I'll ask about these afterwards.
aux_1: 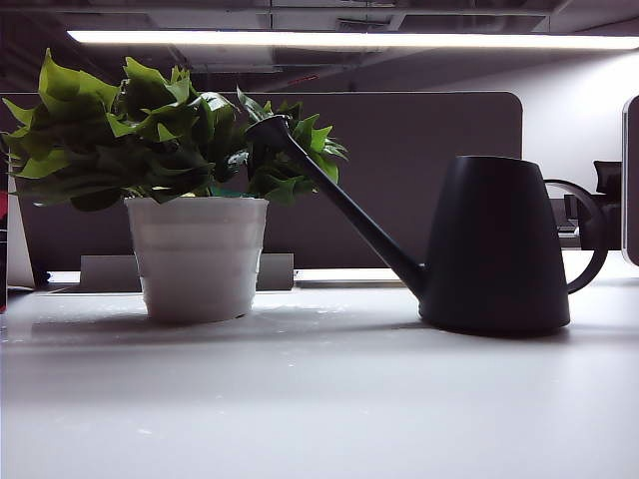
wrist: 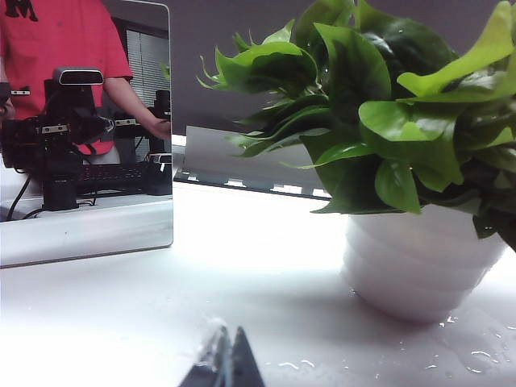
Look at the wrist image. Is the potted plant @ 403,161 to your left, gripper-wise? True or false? false
